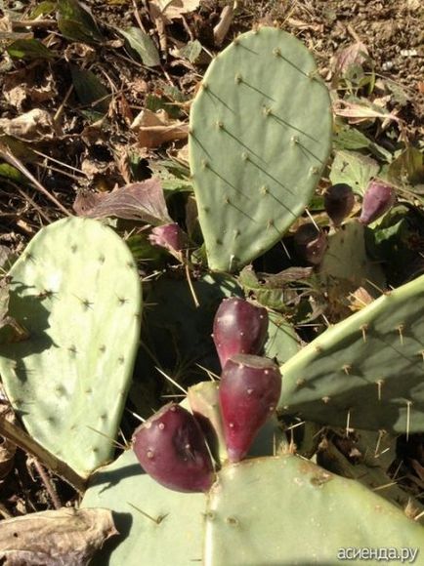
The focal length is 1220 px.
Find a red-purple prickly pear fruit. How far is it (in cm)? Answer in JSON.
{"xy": [247, 400], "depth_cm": 58.8}
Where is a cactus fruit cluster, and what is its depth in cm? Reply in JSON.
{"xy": [230, 415], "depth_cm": 59.5}
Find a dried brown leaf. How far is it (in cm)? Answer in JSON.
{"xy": [127, 203], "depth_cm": 73.2}
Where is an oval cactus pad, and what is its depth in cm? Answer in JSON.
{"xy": [256, 144], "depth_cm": 70.6}
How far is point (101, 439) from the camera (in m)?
0.64
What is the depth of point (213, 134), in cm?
70.1
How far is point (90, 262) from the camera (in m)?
0.68
